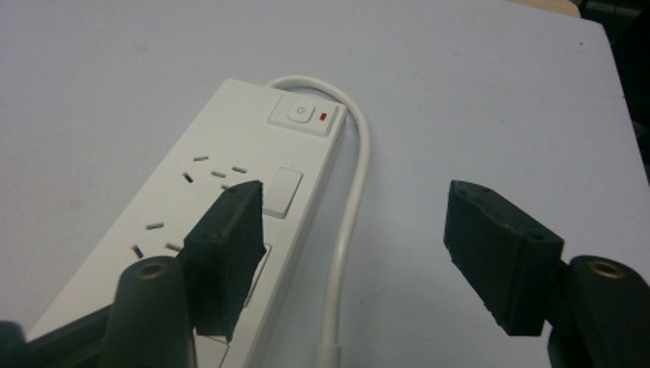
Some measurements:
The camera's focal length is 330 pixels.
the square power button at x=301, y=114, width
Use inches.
about 1.4 in

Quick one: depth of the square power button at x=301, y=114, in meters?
about 0.203 m

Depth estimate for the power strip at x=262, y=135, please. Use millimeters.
about 195 mm

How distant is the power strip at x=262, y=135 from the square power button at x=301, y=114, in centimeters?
about 2.7 cm

